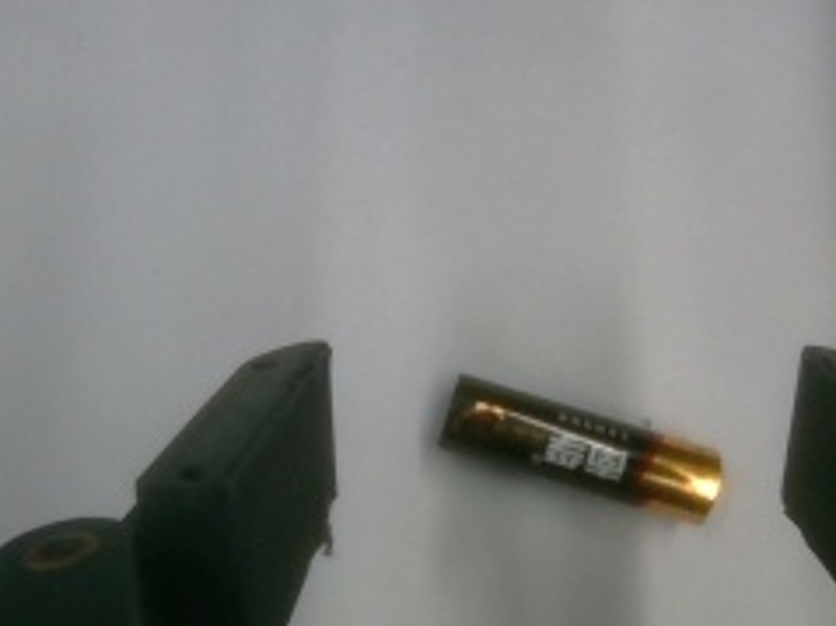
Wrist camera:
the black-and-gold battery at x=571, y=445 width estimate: 0.5 in
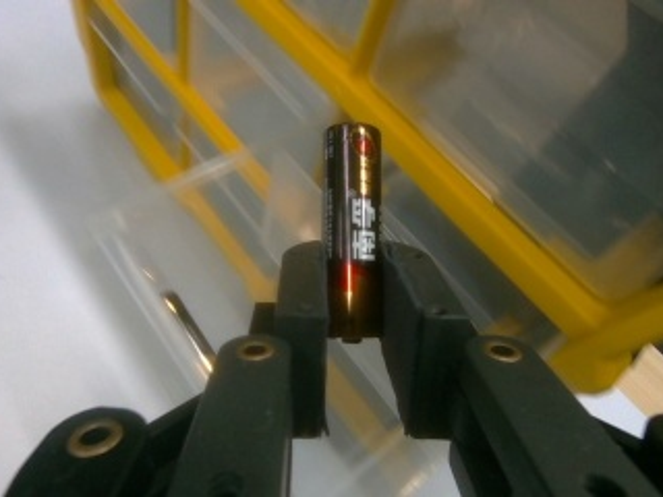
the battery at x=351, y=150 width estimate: 0.6 in
